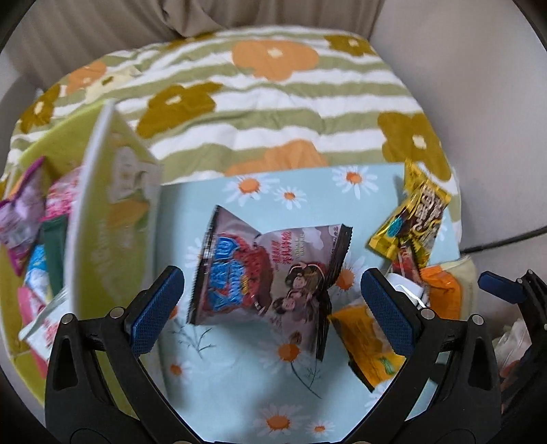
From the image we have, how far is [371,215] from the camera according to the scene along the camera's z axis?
236 millimetres

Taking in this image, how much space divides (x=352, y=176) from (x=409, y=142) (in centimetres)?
40.3

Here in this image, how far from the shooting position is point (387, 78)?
596 mm

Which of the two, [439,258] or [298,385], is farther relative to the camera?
[439,258]

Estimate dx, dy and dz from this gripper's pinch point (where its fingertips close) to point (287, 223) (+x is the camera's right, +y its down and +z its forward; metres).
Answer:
(0.017, -0.020, 0.103)

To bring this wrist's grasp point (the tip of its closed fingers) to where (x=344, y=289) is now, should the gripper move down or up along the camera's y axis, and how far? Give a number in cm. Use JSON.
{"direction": "down", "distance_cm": 4.8}

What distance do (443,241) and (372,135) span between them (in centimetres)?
38.3

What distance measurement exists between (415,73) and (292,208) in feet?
3.047

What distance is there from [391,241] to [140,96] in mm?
830

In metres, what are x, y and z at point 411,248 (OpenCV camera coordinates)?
(0.150, 0.041, 0.188)

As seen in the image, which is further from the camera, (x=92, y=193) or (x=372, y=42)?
(x=372, y=42)

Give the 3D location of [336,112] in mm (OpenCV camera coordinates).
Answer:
(183, -278, 532)

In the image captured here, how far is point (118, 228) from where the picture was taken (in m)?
0.133

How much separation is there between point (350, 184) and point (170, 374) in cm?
31.2

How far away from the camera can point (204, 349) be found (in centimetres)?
16.6

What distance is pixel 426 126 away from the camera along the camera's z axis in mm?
517

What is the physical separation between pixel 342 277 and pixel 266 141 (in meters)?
0.382

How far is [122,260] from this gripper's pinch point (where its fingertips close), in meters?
0.120

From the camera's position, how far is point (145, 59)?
0.642 metres

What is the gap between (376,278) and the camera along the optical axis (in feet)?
0.286

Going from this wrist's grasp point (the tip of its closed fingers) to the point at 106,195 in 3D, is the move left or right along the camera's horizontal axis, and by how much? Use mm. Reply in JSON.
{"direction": "left", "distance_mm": 123}

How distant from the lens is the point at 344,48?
0.674 m

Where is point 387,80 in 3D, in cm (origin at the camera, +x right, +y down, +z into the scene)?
(43.3, -48.7, 59.0)

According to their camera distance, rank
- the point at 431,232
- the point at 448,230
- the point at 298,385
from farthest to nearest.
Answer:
the point at 448,230 → the point at 431,232 → the point at 298,385

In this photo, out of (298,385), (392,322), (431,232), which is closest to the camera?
(392,322)

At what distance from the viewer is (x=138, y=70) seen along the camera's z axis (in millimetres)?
607

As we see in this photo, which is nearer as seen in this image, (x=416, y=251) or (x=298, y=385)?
(x=298, y=385)
